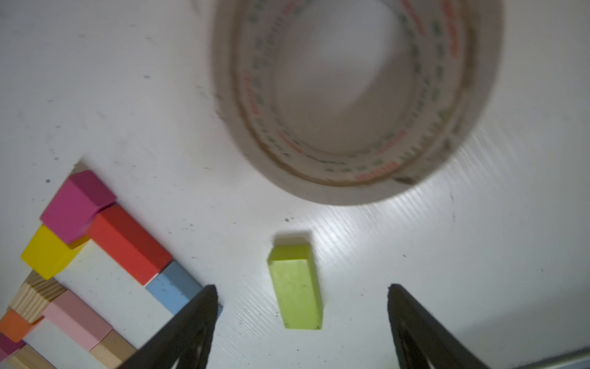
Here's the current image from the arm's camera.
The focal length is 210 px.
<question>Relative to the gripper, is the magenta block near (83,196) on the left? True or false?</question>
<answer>true</answer>
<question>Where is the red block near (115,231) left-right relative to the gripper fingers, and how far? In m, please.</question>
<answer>Estimate: 0.14 metres left.</answer>
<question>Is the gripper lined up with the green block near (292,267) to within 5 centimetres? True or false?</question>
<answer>true</answer>
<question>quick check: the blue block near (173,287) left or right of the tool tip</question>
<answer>I'd say left.</answer>
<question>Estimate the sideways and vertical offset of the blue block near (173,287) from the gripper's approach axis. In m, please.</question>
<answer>Shift 0.10 metres left and 0.06 metres down.</answer>
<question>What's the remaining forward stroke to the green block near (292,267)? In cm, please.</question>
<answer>Approximately 4 centimetres.</answer>
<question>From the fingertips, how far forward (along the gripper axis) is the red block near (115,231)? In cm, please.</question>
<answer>6 centimetres forward.</answer>
